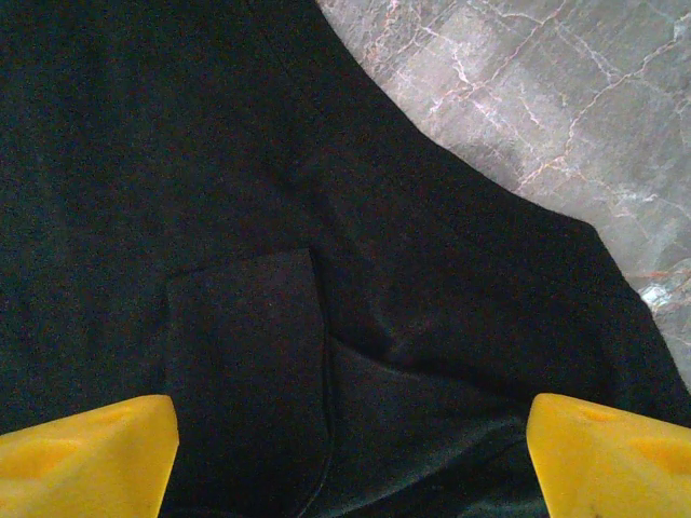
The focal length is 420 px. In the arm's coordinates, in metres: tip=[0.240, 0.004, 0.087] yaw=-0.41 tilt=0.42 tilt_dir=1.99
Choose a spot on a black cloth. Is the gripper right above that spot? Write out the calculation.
Black cloth: pixel (239, 237)
Where the gripper would land: (403, 326)
Gap right in the picture ≈ -0.070 m
Gap up in the picture ≈ 0.027 m
Picture right, in the arm's axes = (cos(yaw), sin(yaw)) = (cos(-0.41), sin(-0.41)) = (0.917, -0.399)
Picture up, in the arm's axes = (-sin(yaw), cos(yaw)) = (0.399, 0.917)
Move = gap right * picture right + gap up * picture up = -0.070 * (0.917, -0.399) + 0.027 * (0.399, 0.917) = (-0.053, 0.053) m
Target = tip + move = (0.240, 0.004) + (-0.053, 0.053) = (0.187, 0.057) m
Length of the move = sqrt((-0.053)^2 + 0.053^2) = 0.075 m
Lined up (within 0.02 m)? 0.075 >= 0.02, so no
